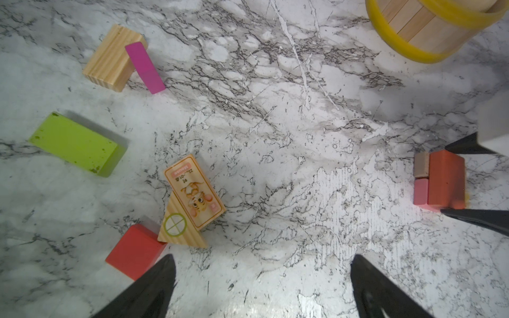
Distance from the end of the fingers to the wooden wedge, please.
9.1cm
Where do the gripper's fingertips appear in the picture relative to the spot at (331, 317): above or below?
Above
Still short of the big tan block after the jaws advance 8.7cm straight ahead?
Yep
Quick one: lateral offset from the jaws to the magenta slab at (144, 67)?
10.3cm to the left
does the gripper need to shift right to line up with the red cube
Nope
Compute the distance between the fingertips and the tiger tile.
9.3cm
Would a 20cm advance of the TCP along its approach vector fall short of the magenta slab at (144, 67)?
Nope
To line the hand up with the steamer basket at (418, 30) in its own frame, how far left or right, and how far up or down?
20.7cm to the right, 13.0cm up
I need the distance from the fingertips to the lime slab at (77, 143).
17.9cm
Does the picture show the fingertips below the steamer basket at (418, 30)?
Yep
